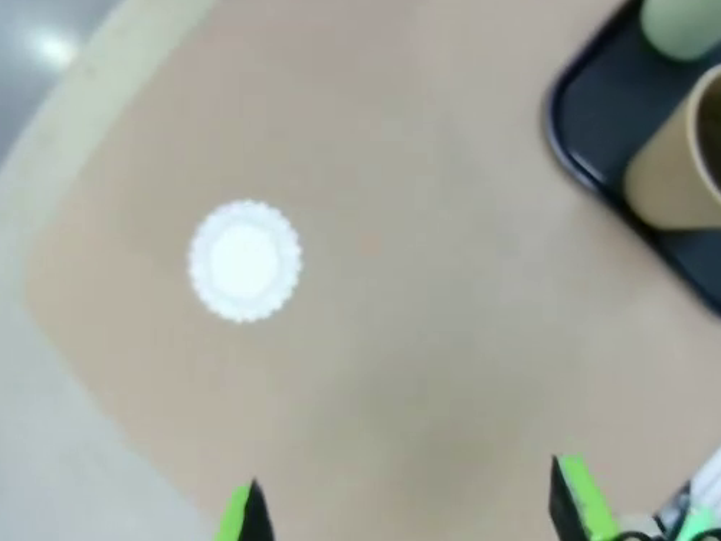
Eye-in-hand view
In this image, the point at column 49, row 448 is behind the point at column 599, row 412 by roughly 1.140 meters.
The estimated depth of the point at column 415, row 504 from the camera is 0.396 meters.
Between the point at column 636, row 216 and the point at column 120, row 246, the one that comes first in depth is the point at column 636, row 216.
